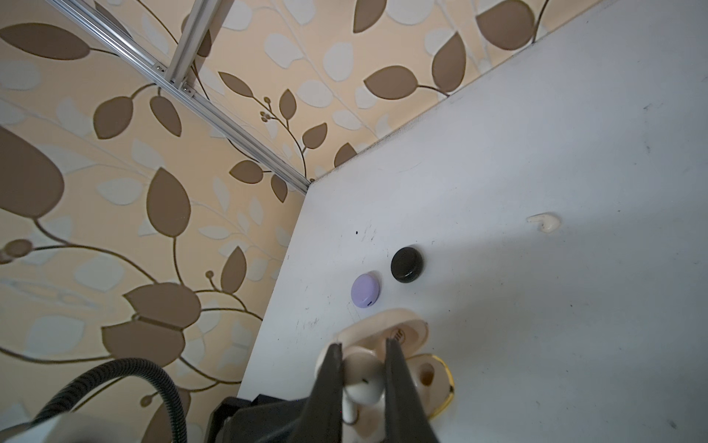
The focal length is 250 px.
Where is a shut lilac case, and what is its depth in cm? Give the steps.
Position in the image: (366, 291)
Edge pixels: (351, 295), (380, 285)
Size in pixels = sqrt((380 - 351)^2 + (295 - 285)^2) = 31 px
True size ≈ 5.0 cm
Depth = focal length * true size / size in pixels = 250 * 5.0 / 31 = 40.3 cm
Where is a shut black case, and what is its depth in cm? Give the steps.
Position in the image: (406, 264)
Edge pixels: (394, 277), (419, 252)
Size in pixels = sqrt((419 - 394)^2 + (277 - 252)^2) = 35 px
True size ≈ 4.9 cm
Depth = focal length * true size / size in pixels = 250 * 4.9 / 35 = 35.0 cm
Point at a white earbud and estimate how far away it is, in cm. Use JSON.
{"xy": [364, 379], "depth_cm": 9.0}
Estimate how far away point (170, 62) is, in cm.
60.2
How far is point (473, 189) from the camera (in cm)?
35.8
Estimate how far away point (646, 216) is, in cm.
21.7
